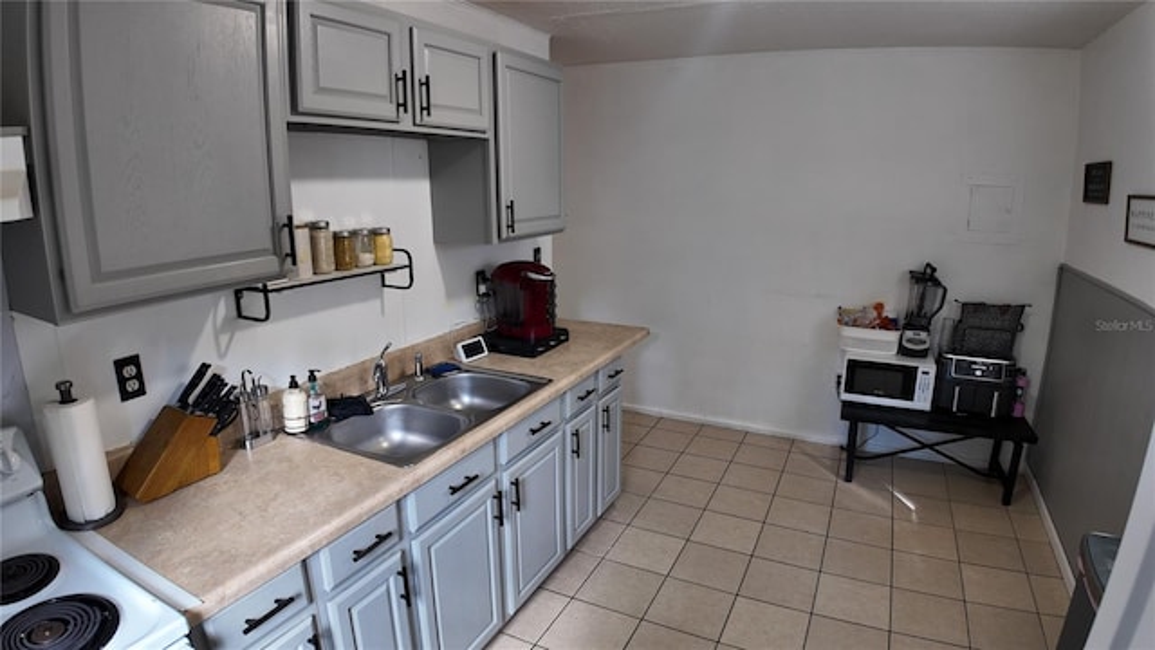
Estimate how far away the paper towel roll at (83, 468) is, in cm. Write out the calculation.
Edge pixels: (67, 403), (92, 521)
Real span ≈ 26.8 cm
Span in pixels = √((92 - 67)² + (521 - 403)²) = 121 px
Focal length ≈ 640 px
Depth = focal length × real span / span in pixels = 640 × 26.8 / 121 = 141.8 cm
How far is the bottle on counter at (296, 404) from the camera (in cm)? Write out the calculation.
Edge pixels: (293, 375), (296, 435)
Real span ≈ 18.3 cm
Span in pixels = √((296 - 293)² + (435 - 375)²) = 60 px
Depth = focal length × real span / span in pixels = 640 × 18.3 / 60 = 195.2 cm
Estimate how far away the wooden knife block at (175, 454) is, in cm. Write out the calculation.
Edge pixels: (121, 468), (222, 468)
Real span ≈ 25.2 cm
Span in pixels = 222 - 121 = 101 px
Depth = focal length × real span / span in pixels = 640 × 25.2 / 101 = 159.7 cm
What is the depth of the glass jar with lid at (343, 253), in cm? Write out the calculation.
Edge pixels: (343, 230), (346, 270)
Real span ≈ 13.2 cm
Span in pixels = √((346 - 343)² + (270 - 230)²) = 40 px
Depth = focal length × real span / span in pixels = 640 × 13.2 / 40 = 211.2 cm
